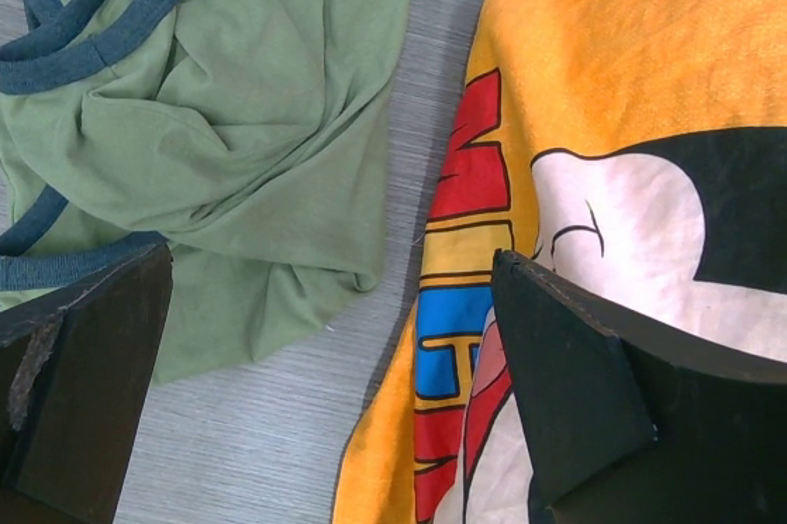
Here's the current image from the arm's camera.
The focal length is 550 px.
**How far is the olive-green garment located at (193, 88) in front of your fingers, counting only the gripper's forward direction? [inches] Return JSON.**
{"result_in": 5.2}

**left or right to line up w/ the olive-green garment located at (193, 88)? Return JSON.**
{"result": "left"}

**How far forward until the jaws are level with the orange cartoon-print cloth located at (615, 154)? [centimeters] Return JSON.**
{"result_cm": 7.3}

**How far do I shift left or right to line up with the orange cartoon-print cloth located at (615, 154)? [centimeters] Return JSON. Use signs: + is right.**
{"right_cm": 11.4}

